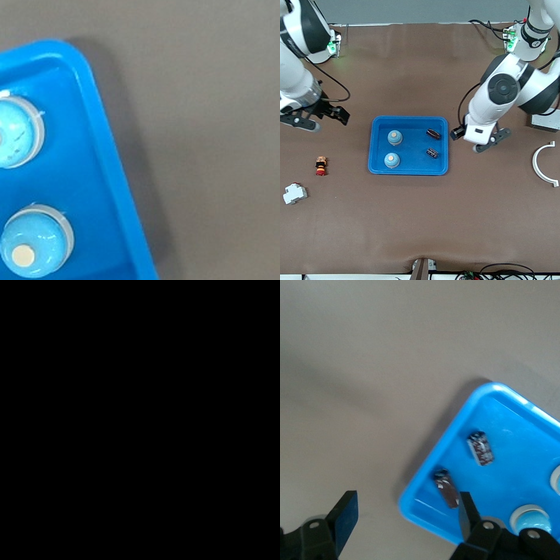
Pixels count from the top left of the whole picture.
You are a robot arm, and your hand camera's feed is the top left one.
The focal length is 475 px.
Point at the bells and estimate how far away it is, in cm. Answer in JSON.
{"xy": [6, 134], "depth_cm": 39.0}
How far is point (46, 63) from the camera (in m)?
0.401
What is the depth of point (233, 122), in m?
0.414
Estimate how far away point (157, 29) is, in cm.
40.7
